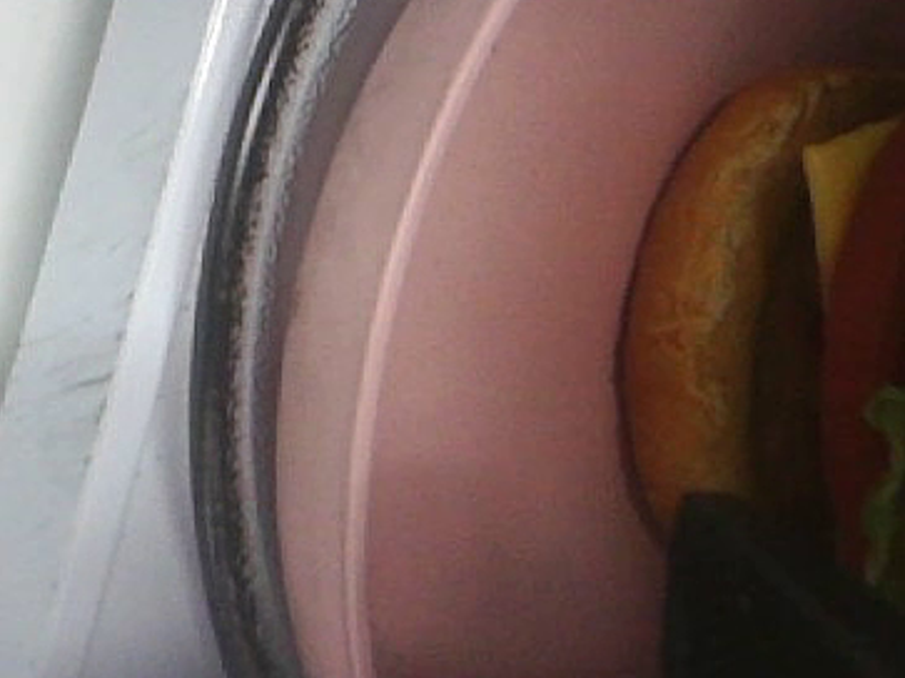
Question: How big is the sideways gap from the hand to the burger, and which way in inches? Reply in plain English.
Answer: Maybe 3.6 inches right.

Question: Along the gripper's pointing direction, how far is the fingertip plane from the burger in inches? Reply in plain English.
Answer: Something like 3.0 inches.

